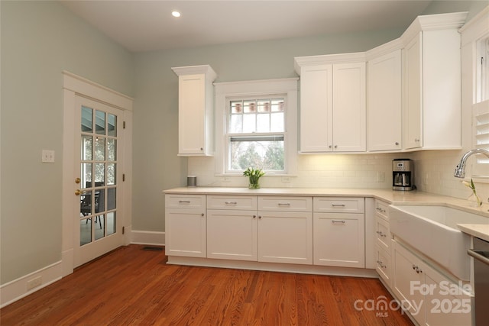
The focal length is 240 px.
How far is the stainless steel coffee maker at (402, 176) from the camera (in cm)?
283.2
